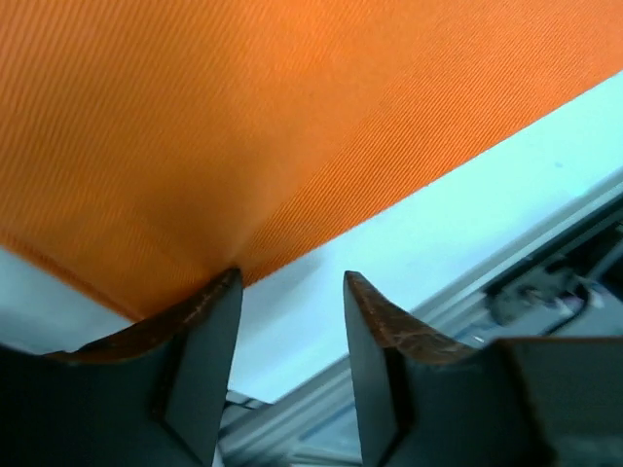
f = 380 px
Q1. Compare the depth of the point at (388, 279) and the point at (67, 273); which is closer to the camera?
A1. the point at (67, 273)

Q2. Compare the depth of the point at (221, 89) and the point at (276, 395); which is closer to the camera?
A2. the point at (221, 89)

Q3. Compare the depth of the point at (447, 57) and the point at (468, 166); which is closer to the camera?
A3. the point at (447, 57)

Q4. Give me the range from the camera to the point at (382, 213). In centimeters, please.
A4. 16.9 centimeters

